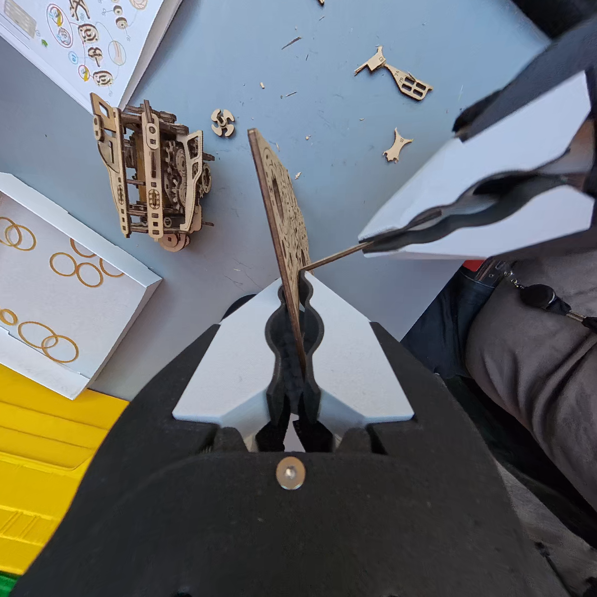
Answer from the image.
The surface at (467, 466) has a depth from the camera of 5 cm.
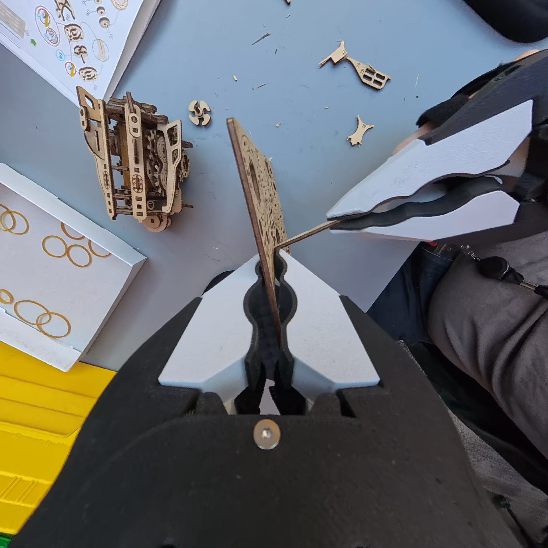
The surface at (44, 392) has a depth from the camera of 27 cm.
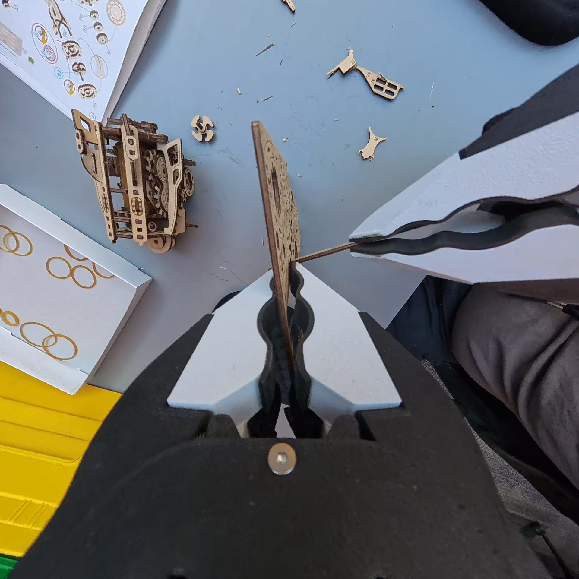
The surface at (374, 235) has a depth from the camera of 14 cm.
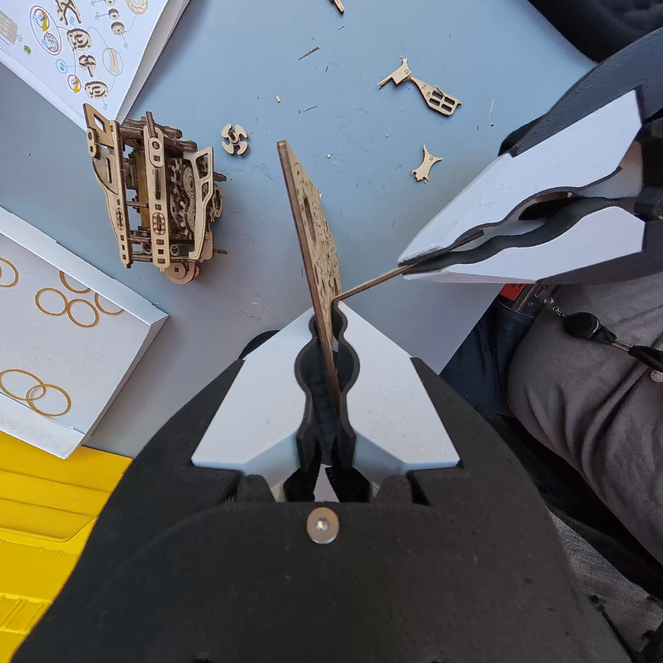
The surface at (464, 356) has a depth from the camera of 46 cm.
